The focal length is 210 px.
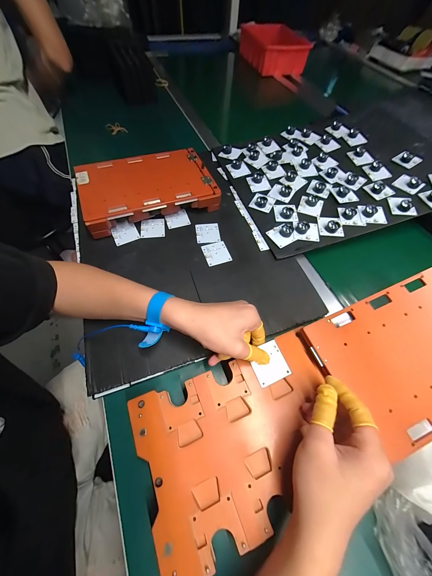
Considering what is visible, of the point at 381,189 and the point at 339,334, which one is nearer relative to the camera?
the point at 339,334

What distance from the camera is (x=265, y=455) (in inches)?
9.23

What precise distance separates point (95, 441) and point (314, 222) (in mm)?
600

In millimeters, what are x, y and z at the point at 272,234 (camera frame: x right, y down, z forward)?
(106, -102, 405)

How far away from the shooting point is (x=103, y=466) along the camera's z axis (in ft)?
1.449

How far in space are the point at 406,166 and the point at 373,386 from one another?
50.3cm

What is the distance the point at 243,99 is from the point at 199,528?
52.58 inches

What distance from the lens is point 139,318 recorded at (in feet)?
0.923

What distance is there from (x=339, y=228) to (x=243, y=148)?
309 millimetres

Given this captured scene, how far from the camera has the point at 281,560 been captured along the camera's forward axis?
17.7cm

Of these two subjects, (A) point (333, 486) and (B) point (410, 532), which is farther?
(B) point (410, 532)

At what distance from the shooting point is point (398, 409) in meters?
0.242

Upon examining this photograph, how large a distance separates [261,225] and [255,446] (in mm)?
349

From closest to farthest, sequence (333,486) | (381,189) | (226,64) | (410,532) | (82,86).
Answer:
(333,486), (410,532), (381,189), (82,86), (226,64)

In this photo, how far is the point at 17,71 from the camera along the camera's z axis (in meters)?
0.520

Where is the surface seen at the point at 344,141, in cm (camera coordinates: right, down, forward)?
(31.1, -35.6, 52.1)

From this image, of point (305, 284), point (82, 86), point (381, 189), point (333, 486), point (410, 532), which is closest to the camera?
point (333, 486)

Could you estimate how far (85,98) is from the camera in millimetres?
716

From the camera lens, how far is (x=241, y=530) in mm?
205

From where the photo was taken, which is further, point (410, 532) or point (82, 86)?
point (82, 86)

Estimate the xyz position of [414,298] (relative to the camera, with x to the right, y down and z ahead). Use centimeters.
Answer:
(27.0, 1.4, 29.2)

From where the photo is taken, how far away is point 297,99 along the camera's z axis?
1116 mm

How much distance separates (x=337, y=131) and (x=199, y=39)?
36.93 inches
